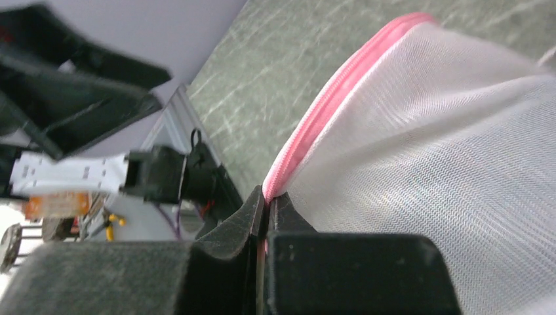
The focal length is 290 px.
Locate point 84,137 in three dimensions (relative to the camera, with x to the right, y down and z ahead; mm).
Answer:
(-150, -14, 212)

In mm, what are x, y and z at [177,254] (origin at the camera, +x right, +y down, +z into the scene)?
(-12, 11, 33)

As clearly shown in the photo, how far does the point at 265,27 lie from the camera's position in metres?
0.539

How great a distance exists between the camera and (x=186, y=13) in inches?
22.65

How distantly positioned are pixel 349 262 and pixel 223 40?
0.658 metres

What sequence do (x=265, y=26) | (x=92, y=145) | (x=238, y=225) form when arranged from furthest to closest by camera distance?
(x=265, y=26), (x=92, y=145), (x=238, y=225)

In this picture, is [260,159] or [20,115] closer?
[20,115]

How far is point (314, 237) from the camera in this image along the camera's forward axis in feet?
0.112

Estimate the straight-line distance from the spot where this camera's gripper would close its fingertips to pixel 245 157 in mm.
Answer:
348

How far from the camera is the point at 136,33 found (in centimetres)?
55.9

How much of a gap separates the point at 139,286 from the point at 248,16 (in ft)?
2.071

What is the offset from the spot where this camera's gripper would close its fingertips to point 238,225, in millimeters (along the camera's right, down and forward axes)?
(-9, 3, -59)

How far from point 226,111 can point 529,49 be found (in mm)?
449

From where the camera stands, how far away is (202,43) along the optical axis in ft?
2.071

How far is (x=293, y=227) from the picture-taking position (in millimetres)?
88

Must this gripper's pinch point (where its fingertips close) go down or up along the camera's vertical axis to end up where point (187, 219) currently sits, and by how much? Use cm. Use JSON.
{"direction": "down", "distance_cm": 10.3}

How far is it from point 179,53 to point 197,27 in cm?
6.8

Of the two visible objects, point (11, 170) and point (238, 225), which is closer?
point (238, 225)

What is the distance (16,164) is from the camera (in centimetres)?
42.3

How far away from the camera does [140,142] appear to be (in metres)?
0.737

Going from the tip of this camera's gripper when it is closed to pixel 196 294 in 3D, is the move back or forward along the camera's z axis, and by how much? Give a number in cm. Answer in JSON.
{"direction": "back", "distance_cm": 11.3}

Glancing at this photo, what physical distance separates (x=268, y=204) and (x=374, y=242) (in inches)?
3.27

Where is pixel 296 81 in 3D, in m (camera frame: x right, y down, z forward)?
(0.021, -0.121, 0.459)

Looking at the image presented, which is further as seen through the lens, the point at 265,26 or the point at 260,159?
the point at 265,26

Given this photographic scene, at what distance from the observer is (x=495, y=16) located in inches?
11.90

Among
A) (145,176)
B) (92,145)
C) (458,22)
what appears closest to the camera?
(92,145)

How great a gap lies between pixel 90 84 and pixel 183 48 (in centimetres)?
46.9
